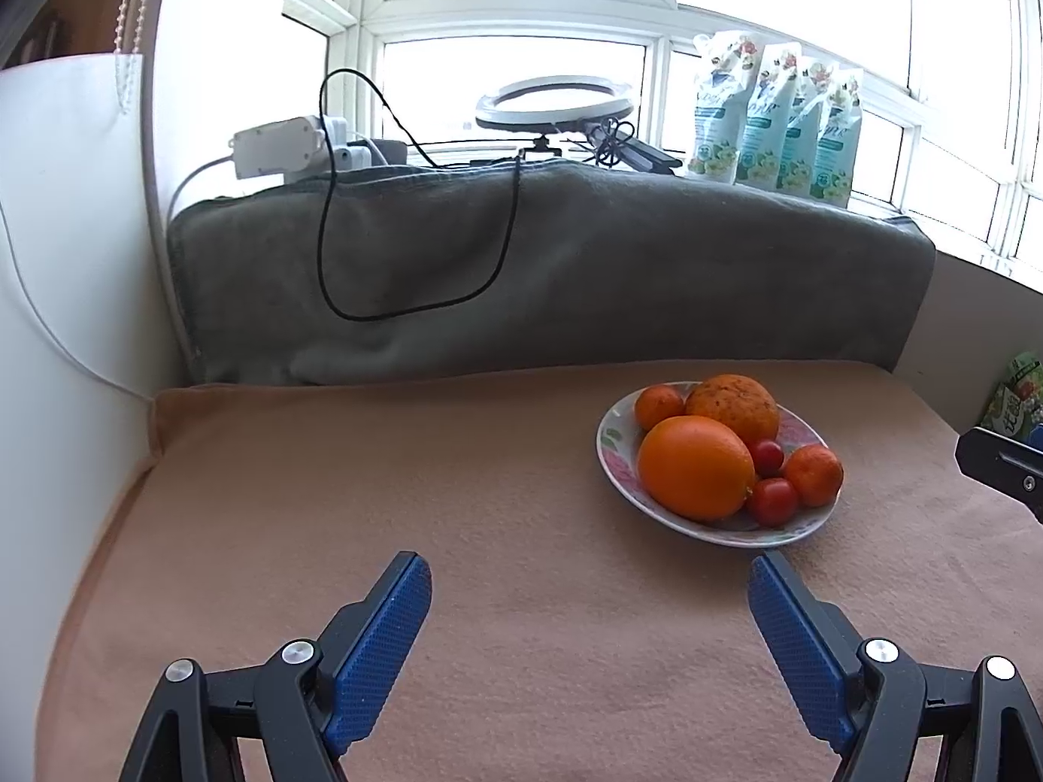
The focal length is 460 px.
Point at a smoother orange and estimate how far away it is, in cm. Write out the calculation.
Location: (692, 462)
Edges: (643, 440), (748, 493)
Size in pixels = √((748 - 643)² + (493 - 440)²) = 118 px
Physical size ≈ 7.3 cm
Distance from the camera = focal length · physical size / size in pixels = 460 · 7.3 / 118 = 28.5 cm
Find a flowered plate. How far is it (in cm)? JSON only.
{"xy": [617, 442], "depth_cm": 33.1}
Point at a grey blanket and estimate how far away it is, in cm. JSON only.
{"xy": [621, 265], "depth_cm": 36.5}
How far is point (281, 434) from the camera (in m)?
0.33
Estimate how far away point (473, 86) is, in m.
0.85
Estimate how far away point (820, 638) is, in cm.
7.5
